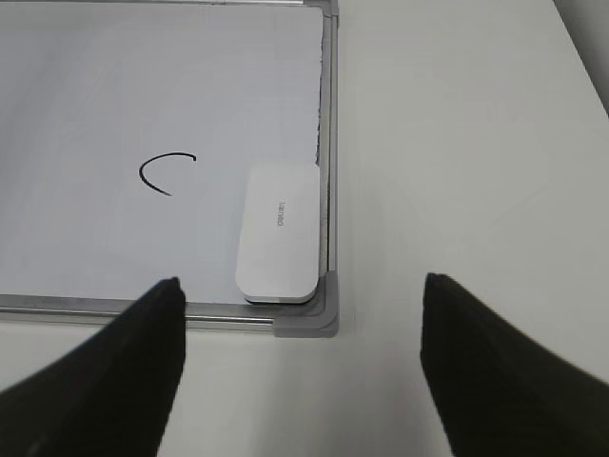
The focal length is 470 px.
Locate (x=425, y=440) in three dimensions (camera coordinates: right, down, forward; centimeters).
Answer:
(7.7, 14.8, 30.3)

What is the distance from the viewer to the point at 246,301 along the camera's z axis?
358 millimetres

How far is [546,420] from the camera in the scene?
0.067 metres

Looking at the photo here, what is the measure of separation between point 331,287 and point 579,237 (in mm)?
218

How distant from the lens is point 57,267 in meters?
0.378

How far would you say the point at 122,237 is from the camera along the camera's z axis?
0.395 m

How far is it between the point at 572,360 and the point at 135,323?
0.338 metres

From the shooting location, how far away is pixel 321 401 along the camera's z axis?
1.043ft

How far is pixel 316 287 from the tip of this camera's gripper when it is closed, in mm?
224

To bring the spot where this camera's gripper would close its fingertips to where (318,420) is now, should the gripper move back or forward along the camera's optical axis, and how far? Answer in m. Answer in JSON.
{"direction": "forward", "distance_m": 0.190}

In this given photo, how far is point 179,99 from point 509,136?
34.6cm

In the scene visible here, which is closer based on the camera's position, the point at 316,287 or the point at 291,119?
the point at 316,287

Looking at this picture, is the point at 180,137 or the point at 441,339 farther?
the point at 180,137

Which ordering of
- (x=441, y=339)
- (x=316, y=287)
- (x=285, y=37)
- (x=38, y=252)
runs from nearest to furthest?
(x=441, y=339), (x=316, y=287), (x=38, y=252), (x=285, y=37)

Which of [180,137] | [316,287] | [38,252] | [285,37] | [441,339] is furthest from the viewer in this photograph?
[285,37]

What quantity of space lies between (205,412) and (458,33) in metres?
0.513

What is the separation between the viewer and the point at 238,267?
0.358 m

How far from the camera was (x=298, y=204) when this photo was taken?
1.309 feet

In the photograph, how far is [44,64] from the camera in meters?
0.543

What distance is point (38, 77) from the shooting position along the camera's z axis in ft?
1.733

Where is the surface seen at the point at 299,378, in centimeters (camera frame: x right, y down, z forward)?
(-0.5, 11.7, 32.7)

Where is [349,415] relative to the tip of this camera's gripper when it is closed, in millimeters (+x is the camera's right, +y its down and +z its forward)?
(30, 110, 191)

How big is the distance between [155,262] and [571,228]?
351 mm

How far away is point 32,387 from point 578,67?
0.618 metres

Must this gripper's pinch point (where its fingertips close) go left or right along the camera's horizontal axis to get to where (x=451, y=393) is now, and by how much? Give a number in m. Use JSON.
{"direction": "right", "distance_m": 0.033}

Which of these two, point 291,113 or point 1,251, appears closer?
point 1,251

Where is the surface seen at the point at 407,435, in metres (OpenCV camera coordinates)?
(0.065, 0.145, 0.305)
